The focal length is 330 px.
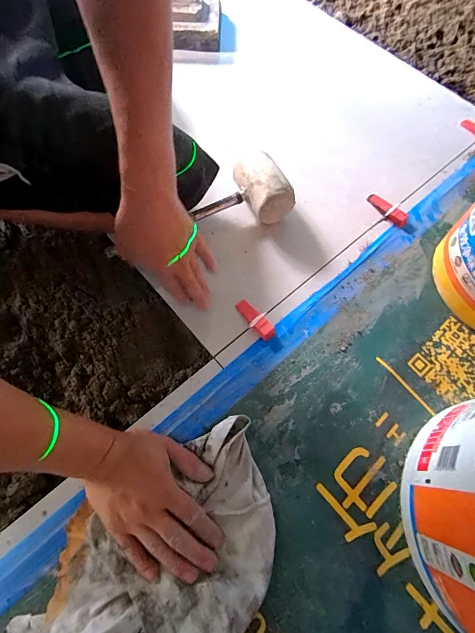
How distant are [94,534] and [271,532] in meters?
0.19

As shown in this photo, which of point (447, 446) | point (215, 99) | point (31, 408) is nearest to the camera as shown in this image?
point (31, 408)

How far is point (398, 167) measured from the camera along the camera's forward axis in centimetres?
60.9

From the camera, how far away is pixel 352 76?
2.430ft

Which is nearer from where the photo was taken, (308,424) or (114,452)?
(114,452)

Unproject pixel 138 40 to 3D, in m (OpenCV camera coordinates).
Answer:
(-0.086, -0.242, 0.290)

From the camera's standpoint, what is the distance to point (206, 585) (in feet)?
1.12

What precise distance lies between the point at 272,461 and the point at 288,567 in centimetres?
10.4

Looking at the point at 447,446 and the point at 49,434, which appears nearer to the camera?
the point at 49,434

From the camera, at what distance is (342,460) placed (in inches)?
15.72

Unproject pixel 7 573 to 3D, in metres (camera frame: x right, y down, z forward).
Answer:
(-0.241, 0.270, 0.349)

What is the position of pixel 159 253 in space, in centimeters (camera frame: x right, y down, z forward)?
(-8.6, -7.0, 36.6)

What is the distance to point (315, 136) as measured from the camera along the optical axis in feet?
2.33

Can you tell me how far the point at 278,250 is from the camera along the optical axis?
0.52 meters

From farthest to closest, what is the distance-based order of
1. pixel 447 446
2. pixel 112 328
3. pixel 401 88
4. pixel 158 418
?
pixel 401 88, pixel 112 328, pixel 158 418, pixel 447 446

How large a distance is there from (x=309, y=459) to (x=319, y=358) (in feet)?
0.43

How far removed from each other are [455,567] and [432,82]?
0.84 m

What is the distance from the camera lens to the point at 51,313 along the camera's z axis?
0.48m

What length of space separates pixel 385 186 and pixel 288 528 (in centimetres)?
54.3

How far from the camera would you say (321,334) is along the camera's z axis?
468 millimetres

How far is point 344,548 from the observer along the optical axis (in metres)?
0.36

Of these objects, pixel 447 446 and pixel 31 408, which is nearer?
pixel 31 408

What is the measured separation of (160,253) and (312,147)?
0.47m
